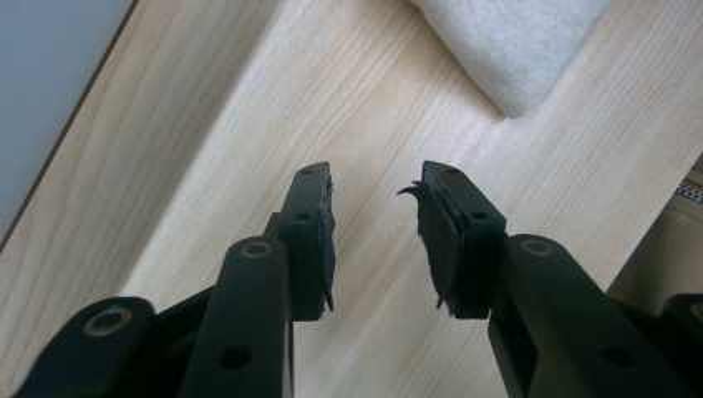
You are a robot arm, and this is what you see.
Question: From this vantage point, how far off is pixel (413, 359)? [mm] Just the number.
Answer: 154

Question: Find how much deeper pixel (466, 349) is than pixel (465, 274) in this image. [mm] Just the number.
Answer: 73

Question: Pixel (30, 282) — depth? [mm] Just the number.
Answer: 139

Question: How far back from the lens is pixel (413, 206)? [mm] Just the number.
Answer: 147

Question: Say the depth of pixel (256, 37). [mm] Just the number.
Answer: 136

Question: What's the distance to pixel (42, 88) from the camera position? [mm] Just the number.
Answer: 119

